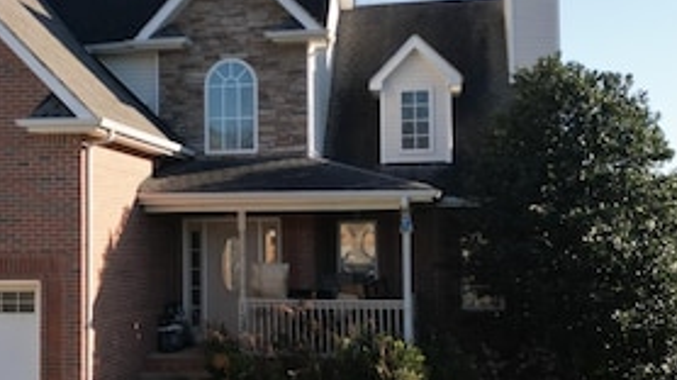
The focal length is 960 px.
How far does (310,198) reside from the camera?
1424 centimetres

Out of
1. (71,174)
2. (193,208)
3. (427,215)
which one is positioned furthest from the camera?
(427,215)

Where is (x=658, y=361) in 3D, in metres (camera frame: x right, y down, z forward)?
(4.46, 2.43, 14.47)

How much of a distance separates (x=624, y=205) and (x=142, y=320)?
751cm

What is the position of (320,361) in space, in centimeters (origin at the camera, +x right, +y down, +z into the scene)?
(-26, 229, 1294)

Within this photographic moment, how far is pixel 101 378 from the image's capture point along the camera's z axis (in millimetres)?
12368

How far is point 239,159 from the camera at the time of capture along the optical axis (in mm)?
16574

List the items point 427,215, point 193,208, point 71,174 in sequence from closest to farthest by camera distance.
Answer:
point 71,174, point 193,208, point 427,215

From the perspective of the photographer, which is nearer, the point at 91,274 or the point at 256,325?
the point at 91,274

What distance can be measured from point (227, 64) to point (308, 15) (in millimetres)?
1686

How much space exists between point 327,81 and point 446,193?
3791 mm

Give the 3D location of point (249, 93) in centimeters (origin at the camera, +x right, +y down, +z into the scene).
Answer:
(-158, -171, 1706)

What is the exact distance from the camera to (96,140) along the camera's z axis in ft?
40.5

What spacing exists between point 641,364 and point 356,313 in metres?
4.03

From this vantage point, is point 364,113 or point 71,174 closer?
point 71,174

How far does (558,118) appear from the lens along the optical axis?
52.4 feet

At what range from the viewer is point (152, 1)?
18375 millimetres

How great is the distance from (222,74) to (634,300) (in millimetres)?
7616

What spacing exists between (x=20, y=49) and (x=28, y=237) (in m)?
2.44

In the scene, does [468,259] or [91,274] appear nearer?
[91,274]

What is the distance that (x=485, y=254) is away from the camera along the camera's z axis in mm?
15687

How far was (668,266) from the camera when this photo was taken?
14.9 meters

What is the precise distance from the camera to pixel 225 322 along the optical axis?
652 inches
